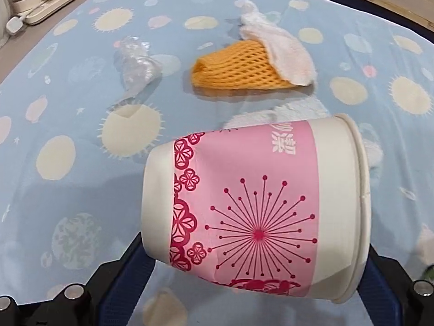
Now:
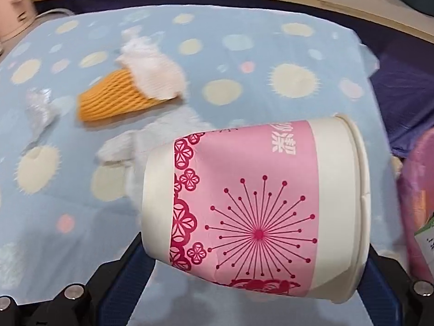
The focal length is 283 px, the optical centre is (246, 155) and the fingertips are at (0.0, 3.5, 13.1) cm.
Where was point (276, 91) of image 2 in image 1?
[396, 102]
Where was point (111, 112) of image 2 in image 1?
[237, 84]
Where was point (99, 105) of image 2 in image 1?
[227, 74]
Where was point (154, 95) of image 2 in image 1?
[289, 77]
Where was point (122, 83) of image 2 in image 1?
[256, 56]
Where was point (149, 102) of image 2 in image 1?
[280, 83]
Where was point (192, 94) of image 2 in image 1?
[320, 86]
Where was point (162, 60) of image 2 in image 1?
[293, 43]
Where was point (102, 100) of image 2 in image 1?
[231, 69]
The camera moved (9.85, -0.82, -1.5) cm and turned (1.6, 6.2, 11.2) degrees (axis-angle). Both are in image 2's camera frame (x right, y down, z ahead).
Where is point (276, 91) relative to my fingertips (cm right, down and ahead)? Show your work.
Same point in image 1: (396, 102)
Lens distortion: too large to triangulate
Estimated depth ≈ 34.1 cm
Right of the camera ≈ 3.8 cm
Down from the camera ≈ -7.9 cm
From the fingertips = (right, down, depth) - fingertips = (3.8, -7.9, 34.1) - (0.0, 3.5, 13.1) = (3.8, -11.4, 21.0) cm
Between the fingers? no
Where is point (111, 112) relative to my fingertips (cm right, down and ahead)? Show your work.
Same point in image 1: (237, 84)
Lens distortion: too large to triangulate
Estimated depth ≈ 27.9 cm
Right of the camera ≈ -14.6 cm
Down from the camera ≈ -4.6 cm
From the fingertips = (right, down, depth) - fingertips = (-14.6, -4.6, 27.9) - (0.0, 3.5, 13.1) = (-14.6, -8.1, 14.8) cm
Between the fingers? no
